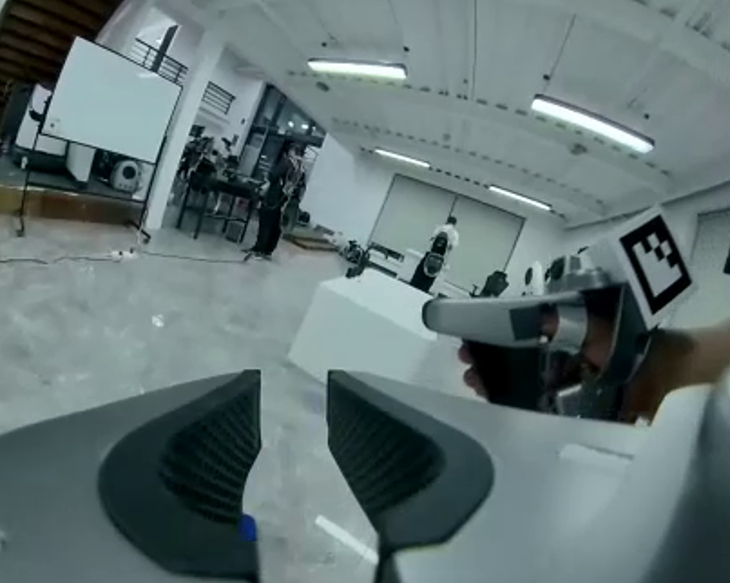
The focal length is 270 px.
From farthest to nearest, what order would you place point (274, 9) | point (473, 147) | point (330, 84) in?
point (473, 147)
point (330, 84)
point (274, 9)

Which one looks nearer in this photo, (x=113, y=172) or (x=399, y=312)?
(x=399, y=312)

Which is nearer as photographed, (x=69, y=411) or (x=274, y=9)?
(x=69, y=411)

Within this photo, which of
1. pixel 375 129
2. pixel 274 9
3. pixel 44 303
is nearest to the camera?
pixel 44 303

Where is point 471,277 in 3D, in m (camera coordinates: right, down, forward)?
(2.446, -0.268, 6.317)

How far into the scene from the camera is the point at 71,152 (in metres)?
1.734

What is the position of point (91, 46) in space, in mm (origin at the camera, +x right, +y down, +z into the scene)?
(-2044, -1909, 886)

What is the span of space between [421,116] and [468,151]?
1.279 meters

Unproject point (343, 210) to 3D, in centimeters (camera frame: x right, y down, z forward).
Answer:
(-46.5, -187.7, 619.0)

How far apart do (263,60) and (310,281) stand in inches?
130.64

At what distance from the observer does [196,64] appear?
2083 mm

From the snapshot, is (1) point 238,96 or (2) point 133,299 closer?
(2) point 133,299

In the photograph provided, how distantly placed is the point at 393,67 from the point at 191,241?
10.129ft

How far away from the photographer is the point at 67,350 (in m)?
0.782

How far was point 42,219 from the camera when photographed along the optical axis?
4.429 ft

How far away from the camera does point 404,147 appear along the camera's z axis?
16.796ft

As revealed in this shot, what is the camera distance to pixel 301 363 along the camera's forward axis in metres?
1.729

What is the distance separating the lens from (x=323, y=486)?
3.418 ft

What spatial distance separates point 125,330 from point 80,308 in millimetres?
314

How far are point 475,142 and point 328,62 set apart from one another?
2.873 meters

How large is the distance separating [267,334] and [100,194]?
2.364 metres

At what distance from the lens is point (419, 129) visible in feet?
14.550

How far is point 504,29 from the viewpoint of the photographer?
158.8 cm
